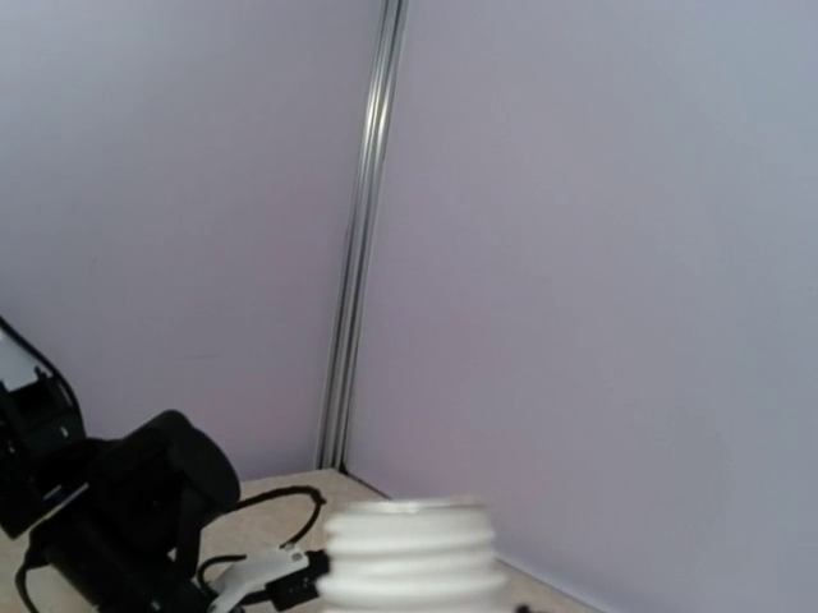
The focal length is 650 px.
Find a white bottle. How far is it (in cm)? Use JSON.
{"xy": [418, 556], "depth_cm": 7.6}
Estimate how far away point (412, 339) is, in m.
0.968
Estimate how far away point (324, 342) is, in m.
1.055
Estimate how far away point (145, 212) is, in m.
0.801
